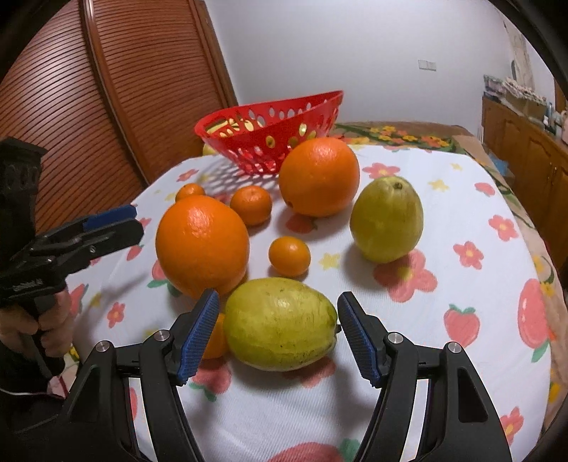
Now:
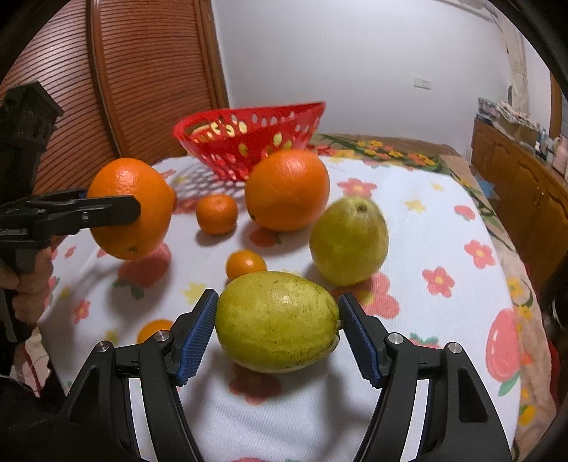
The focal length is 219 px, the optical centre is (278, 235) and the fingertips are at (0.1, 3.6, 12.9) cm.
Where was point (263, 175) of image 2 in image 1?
[298, 163]
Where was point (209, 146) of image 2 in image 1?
[235, 141]
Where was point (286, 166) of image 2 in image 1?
[319, 153]
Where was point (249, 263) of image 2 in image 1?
[293, 248]
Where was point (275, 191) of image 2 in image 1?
[310, 177]
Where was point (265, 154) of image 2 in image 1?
[288, 146]
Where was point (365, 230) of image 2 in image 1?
[404, 206]
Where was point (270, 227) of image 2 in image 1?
[307, 214]
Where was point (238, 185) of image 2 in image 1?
[265, 177]
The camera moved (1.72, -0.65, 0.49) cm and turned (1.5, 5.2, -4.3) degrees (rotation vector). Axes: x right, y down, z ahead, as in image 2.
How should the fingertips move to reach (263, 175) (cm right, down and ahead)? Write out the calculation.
Match in image 1: (298, 163)
Lens distortion: small
With the camera's turn undone = (298, 163) rotated by (-1.5, -5.2, 4.3) degrees = (283, 171)
Disparity in x = 283 - 263 = 20 px
Pixels from centre = 283 - 278 = 5 px
Depth = (focal length * move right - pixels from centre * move ahead) / disparity = (219 * 1.72 - 5 * 0.49) / 20 = (376.68 - 2.45) / 20 = 374.23 / 20 = 18.7 cm
Right of the camera = (x - centre x) * depth / focal length = (263 - 278) * 18.7 / 219 = -1.3 cm
Down from the camera = (y - centre y) * depth / focal length = (175 - 235) * 18.7 / 219 = -5.1 cm
From the fingertips = (right, down, depth) - fingertips = (-1.3, -5.1, 18.7) - (0.1, 3.6, 12.9) = (-1.4, -8.7, 5.8) cm
Between the fingers? no
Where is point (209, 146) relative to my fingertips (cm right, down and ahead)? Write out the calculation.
Match in image 1: (235, 141)
Lens distortion: too large to triangulate
Depth ≈ 23.5 cm
Right of the camera ≈ -8.1 cm
Down from the camera ≈ -10.4 cm
From the fingertips = (right, down, depth) - fingertips = (-8.1, -10.4, 23.5) - (0.1, 3.6, 12.9) = (-8.2, -14.0, 10.6) cm
Between the fingers? no
